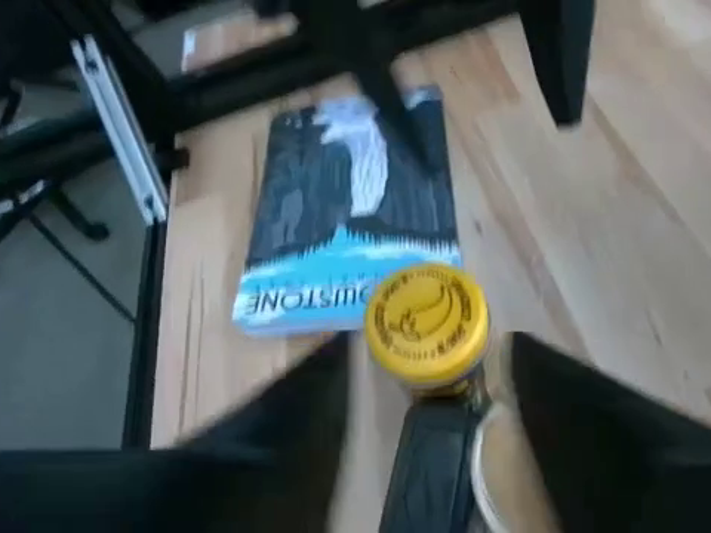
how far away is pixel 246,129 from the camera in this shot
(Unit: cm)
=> Roughly 46.4 centimetres.
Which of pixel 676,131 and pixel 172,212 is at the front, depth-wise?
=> Pixel 676,131.
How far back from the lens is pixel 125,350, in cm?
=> Roughly 138.6 centimetres.
